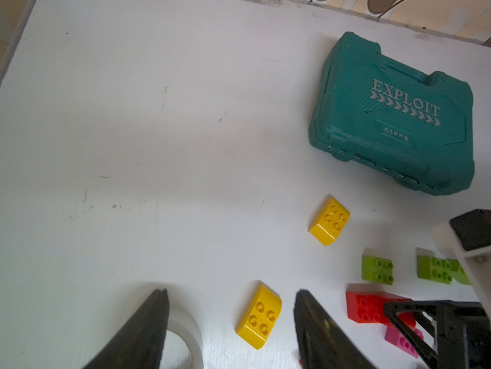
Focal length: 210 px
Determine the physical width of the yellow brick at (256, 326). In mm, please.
36 mm
